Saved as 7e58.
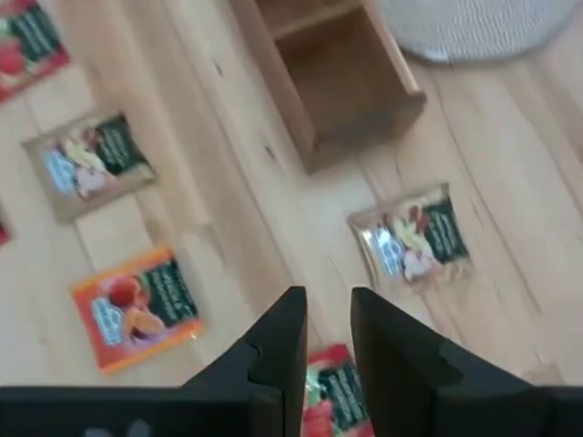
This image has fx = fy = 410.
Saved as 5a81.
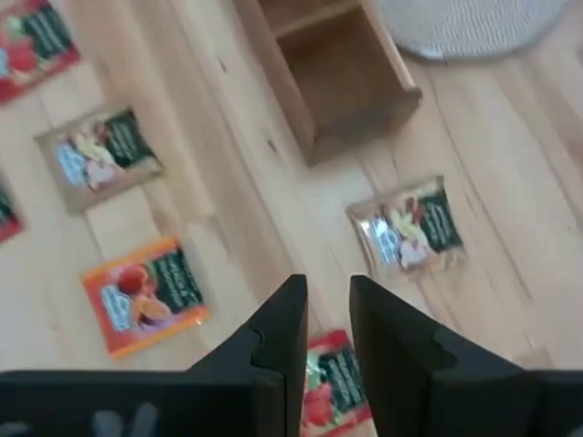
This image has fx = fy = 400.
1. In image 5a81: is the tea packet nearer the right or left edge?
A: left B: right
B
